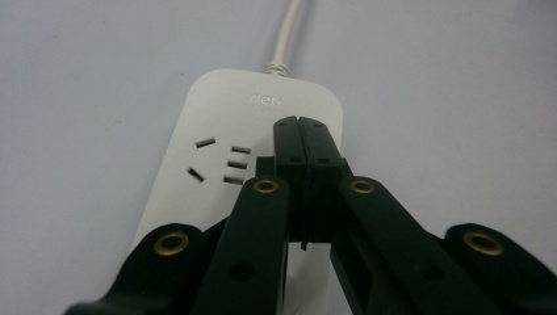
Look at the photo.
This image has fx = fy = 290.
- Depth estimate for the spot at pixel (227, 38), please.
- Estimated at 18.1 cm.
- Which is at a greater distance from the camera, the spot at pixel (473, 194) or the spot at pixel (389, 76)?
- Farther: the spot at pixel (389, 76)
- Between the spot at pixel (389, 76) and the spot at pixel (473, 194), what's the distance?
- 8.1 cm
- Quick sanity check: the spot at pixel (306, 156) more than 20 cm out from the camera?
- nope
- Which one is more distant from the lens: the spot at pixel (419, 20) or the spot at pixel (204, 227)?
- It's the spot at pixel (419, 20).
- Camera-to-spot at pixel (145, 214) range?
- The depth is 10.1 cm.
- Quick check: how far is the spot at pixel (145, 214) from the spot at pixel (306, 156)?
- My estimate is 6.1 cm.
